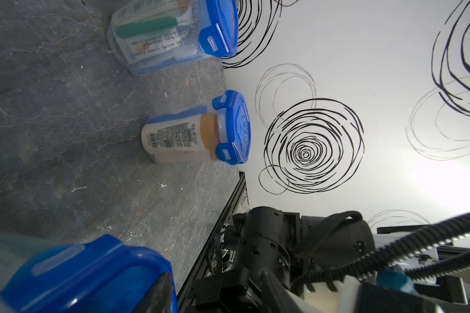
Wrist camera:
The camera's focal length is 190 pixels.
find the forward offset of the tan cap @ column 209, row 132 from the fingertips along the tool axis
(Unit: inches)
about 6.3 in
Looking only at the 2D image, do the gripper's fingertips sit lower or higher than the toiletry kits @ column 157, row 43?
lower
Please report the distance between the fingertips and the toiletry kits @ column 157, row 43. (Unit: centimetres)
about 23.2 cm
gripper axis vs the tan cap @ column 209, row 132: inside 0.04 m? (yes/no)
yes
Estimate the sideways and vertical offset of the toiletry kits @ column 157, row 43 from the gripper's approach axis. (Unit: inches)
left: 2.6 in, then up: 4.4 in
